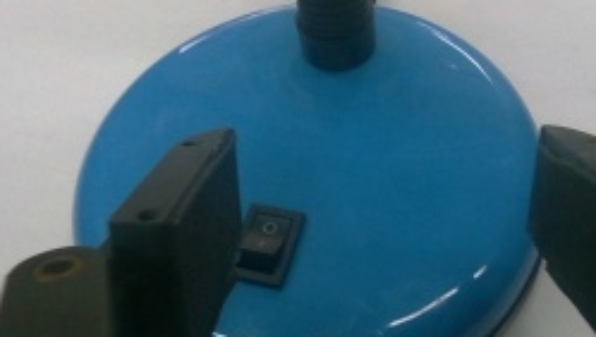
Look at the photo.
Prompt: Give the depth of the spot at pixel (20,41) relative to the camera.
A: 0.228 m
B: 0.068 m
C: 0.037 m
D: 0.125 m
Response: A

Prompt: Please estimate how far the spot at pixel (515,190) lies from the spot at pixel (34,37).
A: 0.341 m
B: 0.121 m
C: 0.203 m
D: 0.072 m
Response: C

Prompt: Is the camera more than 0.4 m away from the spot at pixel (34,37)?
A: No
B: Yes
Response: A

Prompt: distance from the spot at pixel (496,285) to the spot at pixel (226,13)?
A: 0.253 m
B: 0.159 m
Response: B

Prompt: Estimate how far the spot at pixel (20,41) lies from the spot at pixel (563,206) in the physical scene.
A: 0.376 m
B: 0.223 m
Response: B

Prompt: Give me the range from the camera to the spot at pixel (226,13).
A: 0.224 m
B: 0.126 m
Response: A

